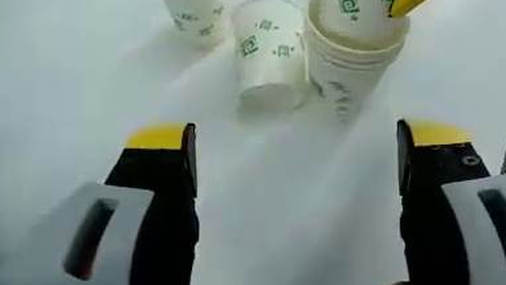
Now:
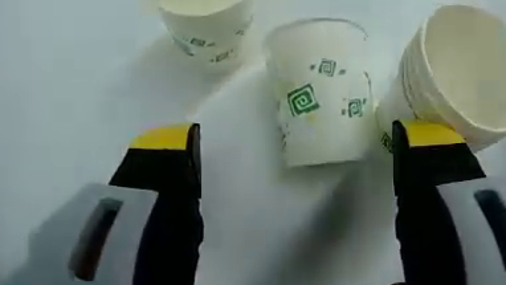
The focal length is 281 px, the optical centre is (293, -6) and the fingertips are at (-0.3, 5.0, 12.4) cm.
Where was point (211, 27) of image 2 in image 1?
[194, 4]
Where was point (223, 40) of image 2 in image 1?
[204, 16]
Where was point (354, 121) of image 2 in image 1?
[283, 61]
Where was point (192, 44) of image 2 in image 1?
[183, 19]
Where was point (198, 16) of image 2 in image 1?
out of view
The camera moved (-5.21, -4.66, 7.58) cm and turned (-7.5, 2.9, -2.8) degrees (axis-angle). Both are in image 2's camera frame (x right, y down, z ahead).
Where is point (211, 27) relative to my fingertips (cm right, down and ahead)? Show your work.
Same point in image 1: (194, 4)
Lens distortion: small
Without the rotation = (194, 4) rotated by (7.5, -2.9, 2.8) degrees = (178, -38)
Shift in y = -38 - 27 = -65 px
Pixels from centre = -38 - (-6) = -32 px
Depth = (focal length * move down - pixels from centre * move ahead) / shift = (281 * (-4.66) - (-32) * 7.58) / (-65) = (-1309.46 - (-242.56)) / (-65) = -1066.9 / (-65) = 16.4 cm
Right of the camera: about -5.0 cm
Down from the camera: about 2.0 cm
Offset = (right, down, depth) - fingertips = (-5.0, 2.0, 16.4) - (-0.3, 5.0, 12.4) = (-4.7, -3.0, 4.0) cm
Between the fingers? no
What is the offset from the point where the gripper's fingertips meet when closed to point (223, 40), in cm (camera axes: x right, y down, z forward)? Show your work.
Same point in image 1: (204, 16)
Lens distortion: small
Without the rotation = (204, 16) rotated by (7.5, -2.9, 2.8) degrees = (188, -26)
Shift in y = -26 - 40 = -66 px
Pixels from centre = -26 - (-6) = -20 px
Depth = (focal length * move down - pixels from centre * move ahead) / shift = (281 * (-4.66) - (-20) * 7.58) / (-66) = (-1309.46 - (-151.6)) / (-66) = -1157.86 / (-66) = 17.5 cm
Right of the camera: about -4.5 cm
Down from the camera: about 3.0 cm
Offset = (right, down, depth) - fingertips = (-4.5, 3.0, 17.5) - (-0.3, 5.0, 12.4) = (-4.2, -2.0, 5.1) cm
Between the fingers? no
